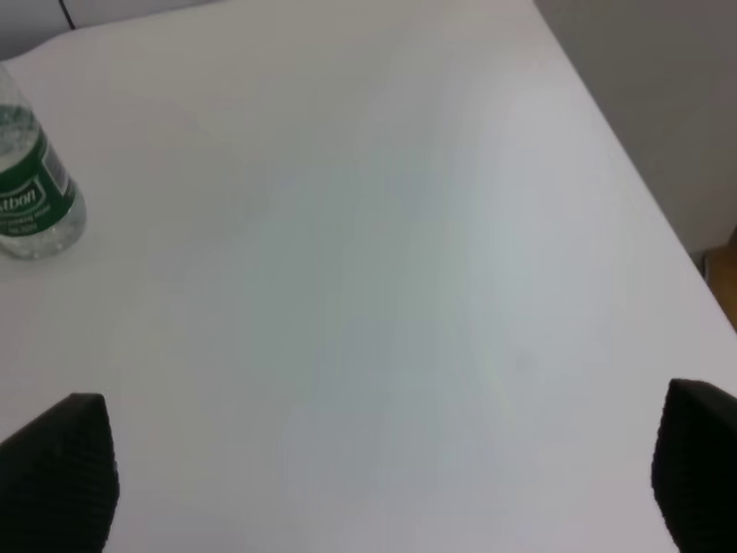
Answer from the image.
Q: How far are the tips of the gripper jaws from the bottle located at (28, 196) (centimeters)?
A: approximately 38.0 cm
